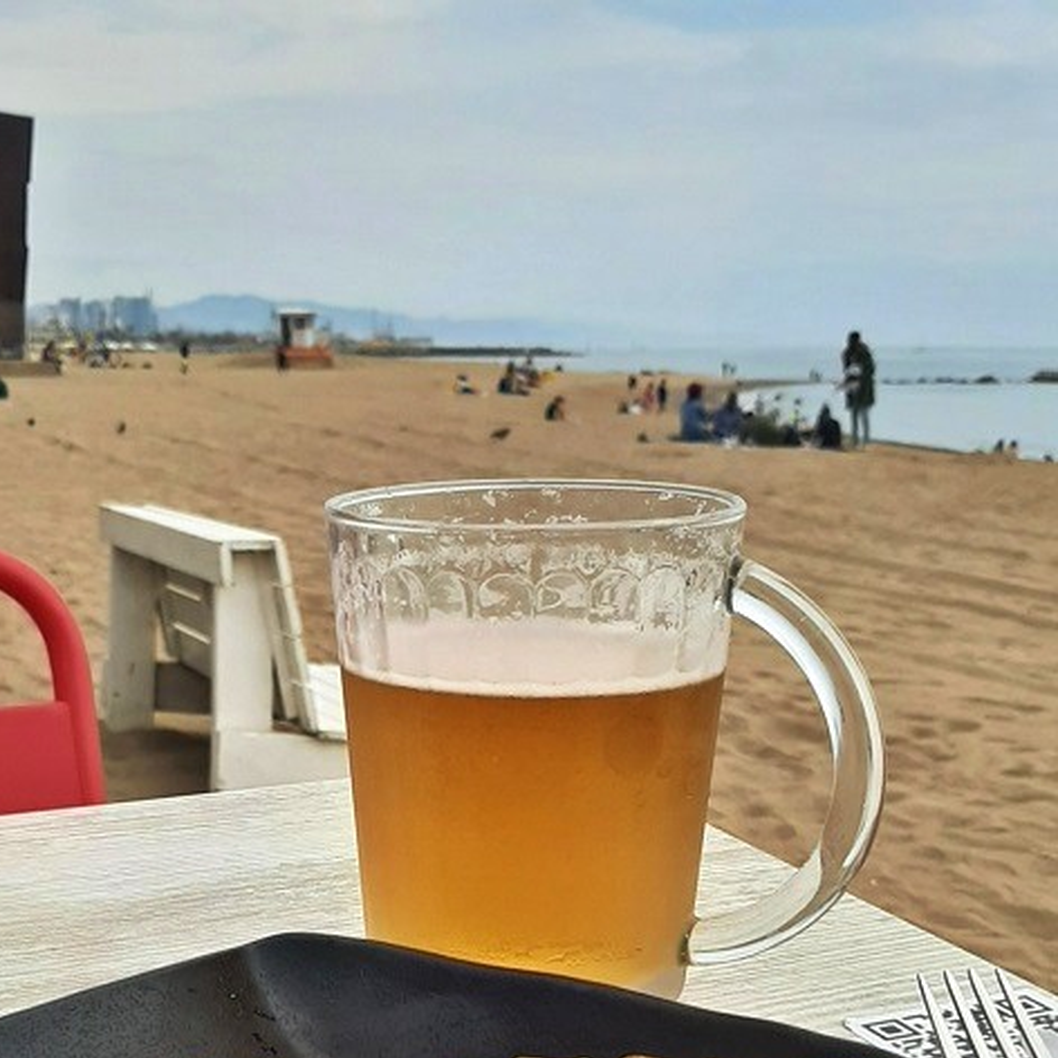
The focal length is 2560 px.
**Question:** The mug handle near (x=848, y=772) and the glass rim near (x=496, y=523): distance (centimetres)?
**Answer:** Around 9 centimetres.

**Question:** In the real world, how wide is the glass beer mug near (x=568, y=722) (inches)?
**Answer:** 5 inches, roughly.

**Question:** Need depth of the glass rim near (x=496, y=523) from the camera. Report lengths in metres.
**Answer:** Around 0.54 metres.

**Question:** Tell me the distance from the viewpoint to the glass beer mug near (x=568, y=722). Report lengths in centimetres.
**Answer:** Depth: 51 centimetres.

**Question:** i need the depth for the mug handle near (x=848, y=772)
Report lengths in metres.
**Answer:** 0.53 metres.

